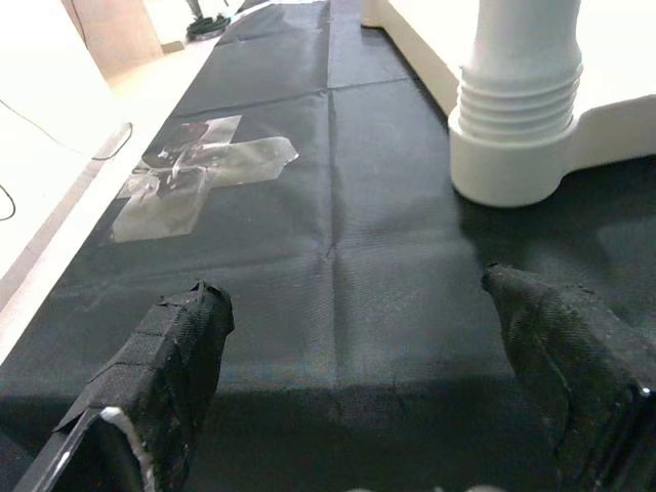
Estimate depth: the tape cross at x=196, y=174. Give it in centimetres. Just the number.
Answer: 29.0
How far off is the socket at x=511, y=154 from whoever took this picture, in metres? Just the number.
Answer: 0.188
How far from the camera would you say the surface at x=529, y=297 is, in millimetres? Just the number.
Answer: 83
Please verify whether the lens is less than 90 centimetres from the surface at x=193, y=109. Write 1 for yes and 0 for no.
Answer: 1
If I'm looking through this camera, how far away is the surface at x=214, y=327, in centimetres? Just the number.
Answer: 8.9
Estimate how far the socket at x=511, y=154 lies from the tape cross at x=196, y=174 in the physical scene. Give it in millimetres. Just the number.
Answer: 204
